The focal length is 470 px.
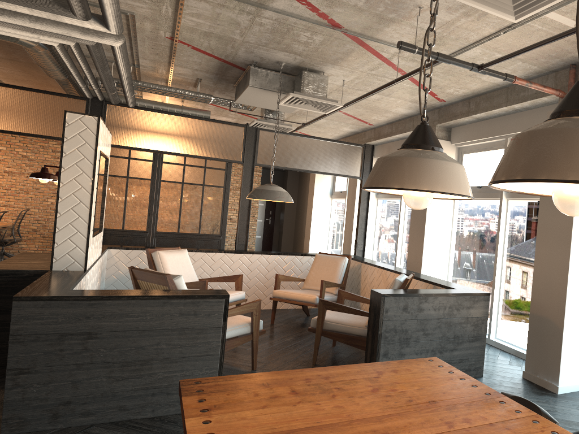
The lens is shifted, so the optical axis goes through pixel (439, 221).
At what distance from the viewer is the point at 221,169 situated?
26.5 ft

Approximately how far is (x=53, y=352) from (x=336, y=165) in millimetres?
5520

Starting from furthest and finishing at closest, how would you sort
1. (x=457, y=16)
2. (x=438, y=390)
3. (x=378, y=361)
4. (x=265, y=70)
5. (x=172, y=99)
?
(x=172, y=99), (x=265, y=70), (x=378, y=361), (x=457, y=16), (x=438, y=390)

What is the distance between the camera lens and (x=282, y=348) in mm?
4970

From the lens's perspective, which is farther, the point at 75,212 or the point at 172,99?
the point at 172,99

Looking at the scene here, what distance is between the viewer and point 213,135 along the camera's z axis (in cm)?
707

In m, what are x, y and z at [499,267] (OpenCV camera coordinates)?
(0.77, 0.58, 5.94)

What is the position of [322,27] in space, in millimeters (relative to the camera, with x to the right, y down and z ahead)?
(-1034, -1714, 4147)

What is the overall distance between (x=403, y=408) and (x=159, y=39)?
489 cm

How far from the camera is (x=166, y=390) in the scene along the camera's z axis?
3.20 meters

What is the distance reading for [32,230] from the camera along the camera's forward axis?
9691 millimetres

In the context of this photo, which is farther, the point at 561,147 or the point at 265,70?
the point at 265,70

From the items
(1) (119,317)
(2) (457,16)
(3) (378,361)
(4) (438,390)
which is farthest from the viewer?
(3) (378,361)

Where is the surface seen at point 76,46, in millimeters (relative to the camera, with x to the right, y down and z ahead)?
(-3158, -1524, 4090)

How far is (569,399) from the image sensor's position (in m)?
4.20

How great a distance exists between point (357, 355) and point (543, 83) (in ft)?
11.4

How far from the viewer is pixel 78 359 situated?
9.65ft

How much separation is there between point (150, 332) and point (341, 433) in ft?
7.62

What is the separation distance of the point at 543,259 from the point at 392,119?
4.17m

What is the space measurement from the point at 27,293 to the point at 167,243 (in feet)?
17.2

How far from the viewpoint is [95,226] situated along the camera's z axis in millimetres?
4313

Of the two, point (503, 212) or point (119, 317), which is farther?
point (503, 212)

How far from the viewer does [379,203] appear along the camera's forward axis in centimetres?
935
